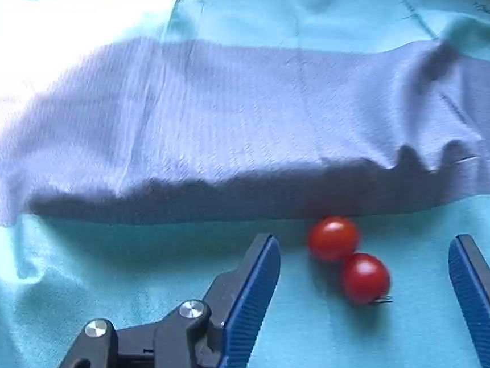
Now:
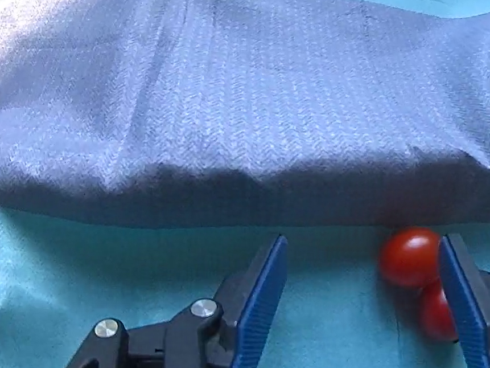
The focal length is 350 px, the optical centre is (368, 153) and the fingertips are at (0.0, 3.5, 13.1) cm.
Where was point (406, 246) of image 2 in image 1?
[325, 229]
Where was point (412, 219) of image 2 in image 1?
[334, 212]
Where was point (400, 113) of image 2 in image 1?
[321, 134]
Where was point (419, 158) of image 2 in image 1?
[327, 164]
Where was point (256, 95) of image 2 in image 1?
[215, 131]
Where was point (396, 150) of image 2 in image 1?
[310, 160]
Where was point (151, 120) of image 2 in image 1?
[144, 152]
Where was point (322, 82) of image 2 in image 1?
[263, 118]
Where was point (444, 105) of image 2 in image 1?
[359, 125]
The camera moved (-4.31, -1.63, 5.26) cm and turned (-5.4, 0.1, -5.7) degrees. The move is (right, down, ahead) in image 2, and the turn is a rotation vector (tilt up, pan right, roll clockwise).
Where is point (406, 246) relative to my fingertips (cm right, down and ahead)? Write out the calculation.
Match in image 1: (325, 229)
Lens distortion: small
Without the rotation = (325, 229) rotated by (5.4, -0.1, 5.7) degrees = (319, 191)
Shift in x = 319 - 406 = -87 px
Pixels from centre = 319 - 368 = -49 px
Depth = (focal length * move right - pixels from centre * move ahead) / shift = (350 * (-4.31) - (-49) * 5.26) / (-87) = (-1508.5 - (-257.74)) / (-87) = -1250.76 / (-87) = 14.4 cm
Right of the camera = (x - centre x) * depth / focal length = (406 - 368) * 14.4 / 350 = 1.6 cm
Down from the camera = (y - centre y) * depth / focal length = (246 - 153) * 14.4 / 350 = 3.8 cm
Offset = (right, down, depth) - fingertips = (1.6, 3.8, 14.4) - (0.0, 3.5, 13.1) = (1.6, 0.3, 1.3) cm
Between the fingers? maybe
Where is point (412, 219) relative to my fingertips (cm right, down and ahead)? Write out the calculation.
Match in image 1: (334, 212)
Lens distortion: small
Without the rotation = (334, 212) rotated by (5.4, -0.1, 5.7) degrees = (330, 175)
Shift in x = 330 - 412 = -82 px
Pixels from centre = 330 - 368 = -38 px
Depth = (focal length * move right - pixels from centre * move ahead) / shift = (350 * (-4.31) - (-38) * 5.26) / (-82) = (-1508.5 - (-199.88)) / (-82) = -1308.62 / (-82) = 16.0 cm
Right of the camera = (x - centre x) * depth / focal length = (412 - 368) * 16.0 / 350 = 2.0 cm
Down from the camera = (y - centre y) * depth / focal length = (219 - 153) * 16.0 / 350 = 3.0 cm
Offset = (right, down, depth) - fingertips = (2.0, 3.0, 16.0) - (0.0, 3.5, 13.1) = (2.0, -0.5, 2.9) cm
Between the fingers? no
